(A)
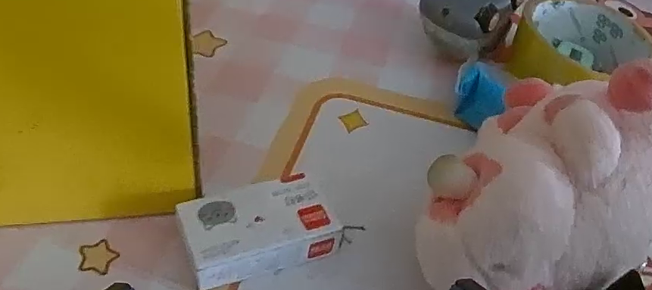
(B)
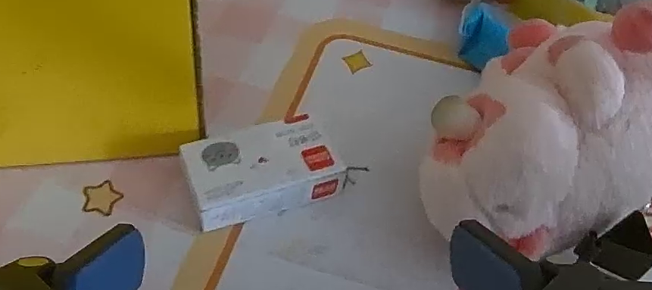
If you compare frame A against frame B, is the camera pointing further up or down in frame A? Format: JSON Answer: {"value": "up"}
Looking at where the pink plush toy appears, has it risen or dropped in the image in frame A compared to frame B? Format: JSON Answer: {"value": "dropped"}
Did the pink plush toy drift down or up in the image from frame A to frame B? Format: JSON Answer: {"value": "up"}
